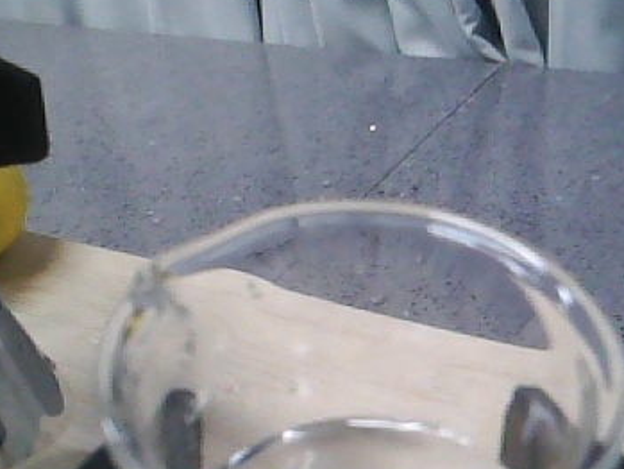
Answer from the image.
Between the spot at pixel [615, 251] and the spot at pixel [345, 360], the one that lies farther from the camera is the spot at pixel [615, 251].
Between the spot at pixel [619, 435] and the spot at pixel [256, 51], the one that lies farther from the camera is the spot at pixel [256, 51].
The picture puts the spot at pixel [460, 405] at a depth of 11.1 cm.
As far as I can tell, the spot at pixel [145, 464] is 9.1 cm from the camera.
Relative to the camera, the spot at pixel [438, 265] sits at a depth of 9.6 cm.
